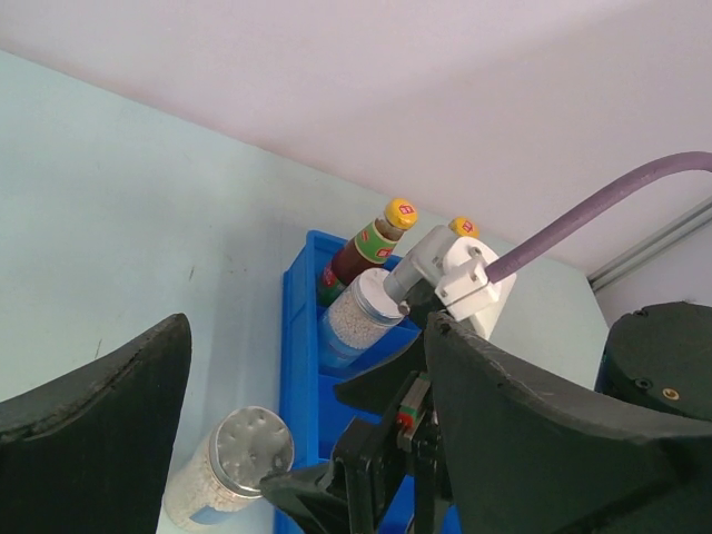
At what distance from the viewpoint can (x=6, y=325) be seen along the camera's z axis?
0.405m

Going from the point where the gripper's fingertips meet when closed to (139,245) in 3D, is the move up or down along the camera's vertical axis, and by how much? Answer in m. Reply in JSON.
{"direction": "up", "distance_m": 0.043}

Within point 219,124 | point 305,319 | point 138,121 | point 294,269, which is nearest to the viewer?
point 305,319

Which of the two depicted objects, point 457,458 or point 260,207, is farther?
point 260,207

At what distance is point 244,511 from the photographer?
42.5 centimetres

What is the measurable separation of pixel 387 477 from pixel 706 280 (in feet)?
2.981

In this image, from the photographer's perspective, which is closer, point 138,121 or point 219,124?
point 138,121

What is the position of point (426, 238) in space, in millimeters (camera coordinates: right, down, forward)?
(30, -12, 214)

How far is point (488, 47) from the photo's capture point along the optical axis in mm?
649

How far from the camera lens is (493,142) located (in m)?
0.770

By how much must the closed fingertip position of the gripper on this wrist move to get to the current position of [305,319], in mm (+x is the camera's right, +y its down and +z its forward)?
(-39, 37, 352)

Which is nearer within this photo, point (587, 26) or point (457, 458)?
point (457, 458)

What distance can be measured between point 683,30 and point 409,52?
351 millimetres

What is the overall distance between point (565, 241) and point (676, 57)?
37.0 centimetres

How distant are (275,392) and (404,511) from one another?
0.603 ft

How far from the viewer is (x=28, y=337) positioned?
1.344 feet

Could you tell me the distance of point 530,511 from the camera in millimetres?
82

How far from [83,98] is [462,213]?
0.633 meters

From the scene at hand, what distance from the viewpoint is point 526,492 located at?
0.083 m

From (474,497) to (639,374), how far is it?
8.5 cm

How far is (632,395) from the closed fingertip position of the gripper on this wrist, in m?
0.106

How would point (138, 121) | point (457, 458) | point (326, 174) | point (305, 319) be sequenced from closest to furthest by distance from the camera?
point (457, 458) < point (305, 319) < point (138, 121) < point (326, 174)

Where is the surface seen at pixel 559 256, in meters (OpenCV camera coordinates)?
(0.405, -0.021, 0.998)

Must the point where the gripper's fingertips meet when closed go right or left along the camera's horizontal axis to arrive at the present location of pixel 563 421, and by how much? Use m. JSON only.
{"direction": "right", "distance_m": 0.045}

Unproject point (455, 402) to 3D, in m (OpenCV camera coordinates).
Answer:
(0.024, 0.034, 0.121)

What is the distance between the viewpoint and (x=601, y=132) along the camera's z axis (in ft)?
2.530

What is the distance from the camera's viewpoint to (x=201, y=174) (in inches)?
25.10
